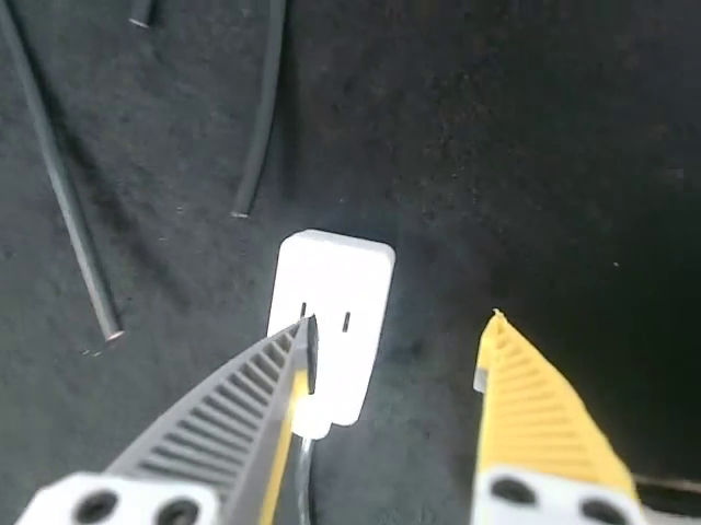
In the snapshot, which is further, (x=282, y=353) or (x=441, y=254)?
(x=441, y=254)

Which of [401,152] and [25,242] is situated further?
[25,242]

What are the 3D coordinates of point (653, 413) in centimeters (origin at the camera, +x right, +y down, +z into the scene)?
(8.8, 4.4, 14.0)

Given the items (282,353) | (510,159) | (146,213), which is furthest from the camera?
(146,213)

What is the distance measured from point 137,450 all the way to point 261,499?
0.02 m

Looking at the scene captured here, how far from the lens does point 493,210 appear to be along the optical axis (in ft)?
0.45

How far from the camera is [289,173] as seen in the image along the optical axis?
0.15m

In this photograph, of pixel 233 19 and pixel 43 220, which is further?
pixel 43 220

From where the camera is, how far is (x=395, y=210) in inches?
5.60

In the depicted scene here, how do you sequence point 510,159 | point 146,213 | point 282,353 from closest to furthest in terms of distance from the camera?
point 282,353
point 510,159
point 146,213

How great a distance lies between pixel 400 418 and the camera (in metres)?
0.15

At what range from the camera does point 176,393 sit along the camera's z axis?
16.9cm

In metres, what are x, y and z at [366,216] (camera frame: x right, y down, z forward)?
(0.008, -0.012, 0.144)

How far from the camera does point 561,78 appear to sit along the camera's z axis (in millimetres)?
128

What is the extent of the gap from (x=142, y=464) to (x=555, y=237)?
0.370 ft

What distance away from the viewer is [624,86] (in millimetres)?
126

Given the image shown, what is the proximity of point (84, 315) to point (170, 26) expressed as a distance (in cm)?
9.7

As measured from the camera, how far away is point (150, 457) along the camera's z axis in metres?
0.08

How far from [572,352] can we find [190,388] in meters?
0.12

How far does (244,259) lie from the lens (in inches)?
6.07

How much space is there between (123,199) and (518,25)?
0.12 meters

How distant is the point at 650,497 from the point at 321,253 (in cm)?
12.0

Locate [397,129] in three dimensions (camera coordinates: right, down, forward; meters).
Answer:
(0.016, -0.035, 0.138)
